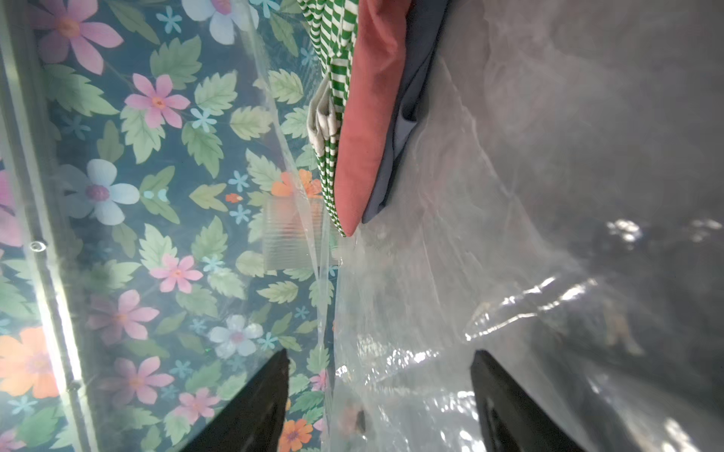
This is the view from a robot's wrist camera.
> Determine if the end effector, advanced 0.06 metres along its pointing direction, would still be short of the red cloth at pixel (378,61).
Yes.
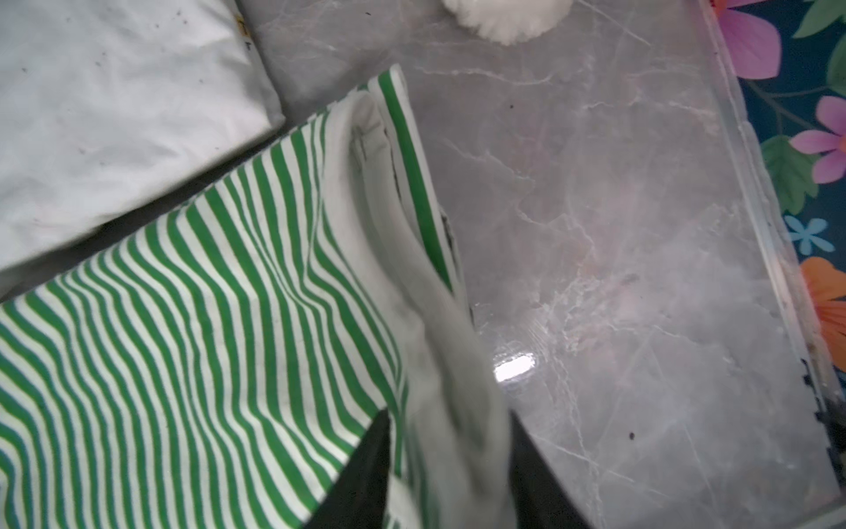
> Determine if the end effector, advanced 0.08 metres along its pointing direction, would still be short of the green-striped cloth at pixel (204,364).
No.
